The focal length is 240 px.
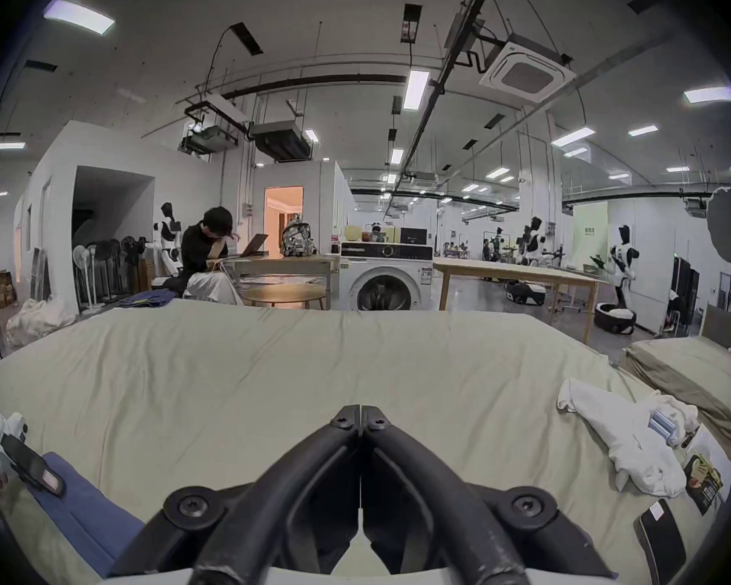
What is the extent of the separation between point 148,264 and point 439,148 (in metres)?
9.265

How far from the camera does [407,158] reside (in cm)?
688.4

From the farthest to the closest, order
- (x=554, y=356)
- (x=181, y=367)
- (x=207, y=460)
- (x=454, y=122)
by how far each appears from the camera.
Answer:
(x=454, y=122) > (x=554, y=356) > (x=181, y=367) > (x=207, y=460)

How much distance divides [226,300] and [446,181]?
8.066m

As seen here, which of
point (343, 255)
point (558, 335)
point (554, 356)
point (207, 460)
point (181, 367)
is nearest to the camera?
point (207, 460)

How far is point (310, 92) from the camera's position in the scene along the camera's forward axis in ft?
16.375

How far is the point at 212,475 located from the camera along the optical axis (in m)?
0.212

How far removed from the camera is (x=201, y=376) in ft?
1.384

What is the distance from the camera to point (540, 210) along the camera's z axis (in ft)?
16.924

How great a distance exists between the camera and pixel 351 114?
6.502 m

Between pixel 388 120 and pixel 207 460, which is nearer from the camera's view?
pixel 207 460

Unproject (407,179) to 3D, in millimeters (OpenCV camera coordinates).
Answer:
(1446, -3922, 7717)

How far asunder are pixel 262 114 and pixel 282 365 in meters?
7.262

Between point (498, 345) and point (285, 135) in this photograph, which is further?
point (285, 135)

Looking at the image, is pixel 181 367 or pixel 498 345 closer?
pixel 181 367

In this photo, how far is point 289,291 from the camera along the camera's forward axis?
6.218ft

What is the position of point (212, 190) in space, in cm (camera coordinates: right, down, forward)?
(-398.1, -273.0, 515.9)

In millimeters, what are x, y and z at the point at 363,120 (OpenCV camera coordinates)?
(-39, -5835, 6906)

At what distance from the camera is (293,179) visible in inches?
237.06

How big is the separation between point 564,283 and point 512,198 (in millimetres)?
6954

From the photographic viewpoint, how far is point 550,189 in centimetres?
498.1

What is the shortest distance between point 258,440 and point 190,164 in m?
6.598

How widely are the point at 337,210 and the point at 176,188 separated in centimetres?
440.6
